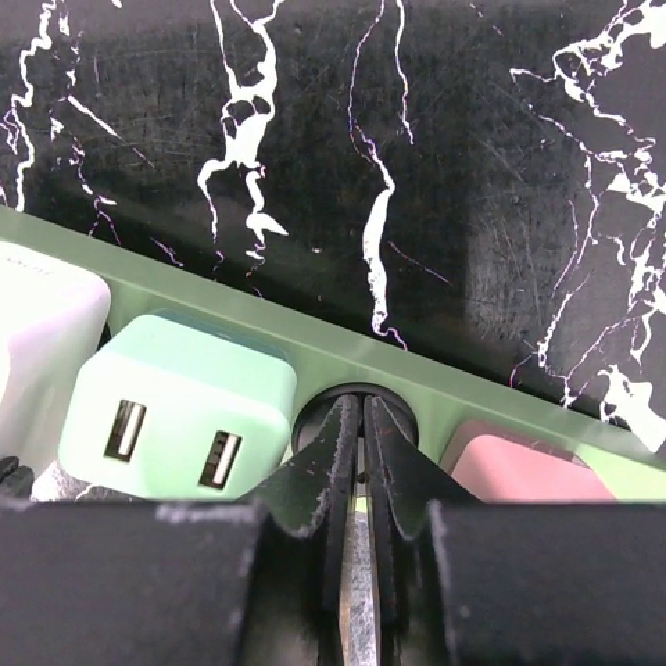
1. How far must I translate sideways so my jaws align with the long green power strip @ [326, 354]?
Left: 0.9 cm.
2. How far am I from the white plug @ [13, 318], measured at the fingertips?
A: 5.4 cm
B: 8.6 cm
B
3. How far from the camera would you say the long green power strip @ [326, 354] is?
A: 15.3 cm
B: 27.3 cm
A
